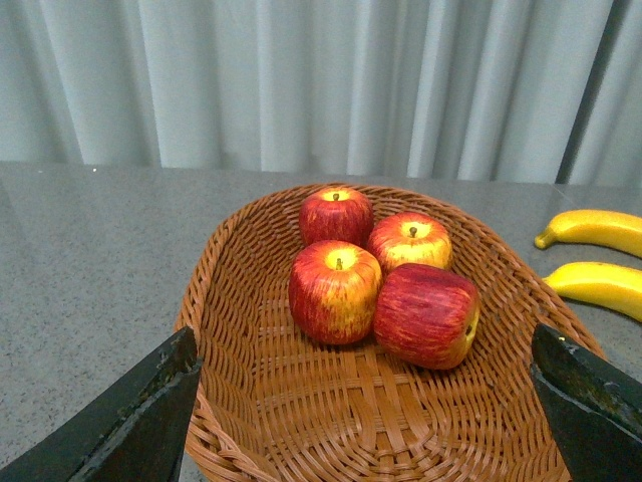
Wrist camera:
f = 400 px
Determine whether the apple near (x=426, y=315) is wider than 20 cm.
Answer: no
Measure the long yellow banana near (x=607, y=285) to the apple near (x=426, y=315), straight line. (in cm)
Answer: I get 21.6 cm.
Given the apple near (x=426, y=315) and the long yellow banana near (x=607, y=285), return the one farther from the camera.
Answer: The long yellow banana lies farther out.
